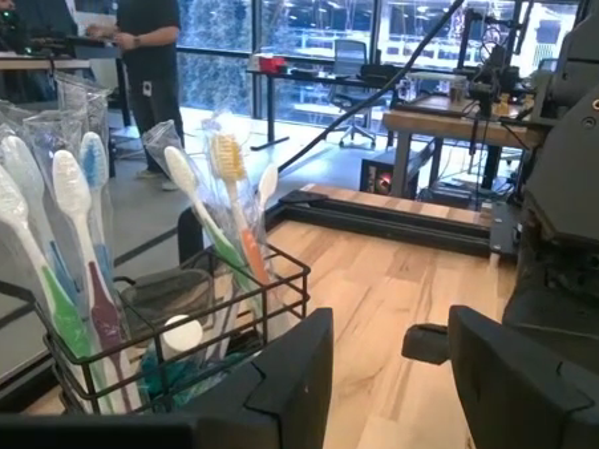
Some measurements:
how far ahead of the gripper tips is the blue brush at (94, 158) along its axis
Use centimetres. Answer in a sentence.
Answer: Measured along the approach axis, the fingertips are short of the blue brush at (94, 158) by 14.0 cm.
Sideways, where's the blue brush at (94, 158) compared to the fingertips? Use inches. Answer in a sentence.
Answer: For the fingers to line up with the blue brush at (94, 158), the hand should shift 6.1 in to the left.
